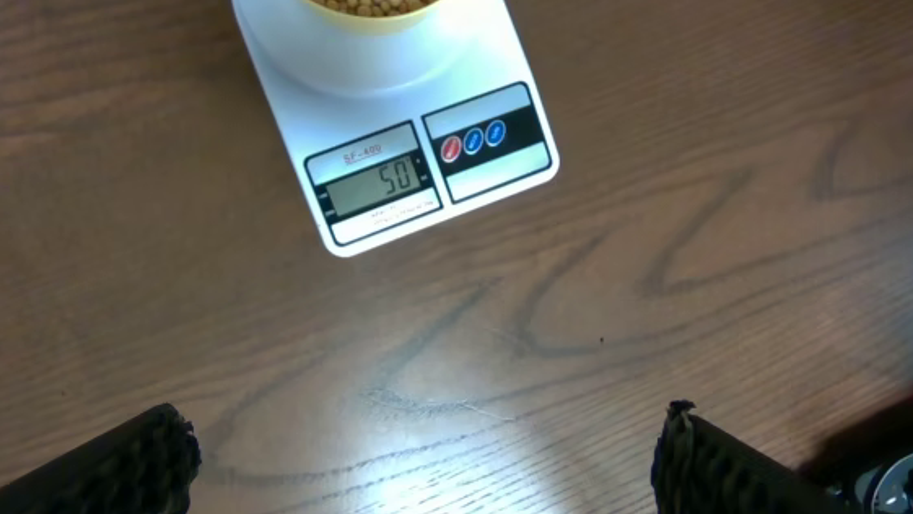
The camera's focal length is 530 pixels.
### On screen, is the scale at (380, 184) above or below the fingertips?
above

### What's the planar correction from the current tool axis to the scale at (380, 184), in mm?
left by 29 / down by 26

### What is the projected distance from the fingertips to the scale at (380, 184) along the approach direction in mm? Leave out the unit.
226

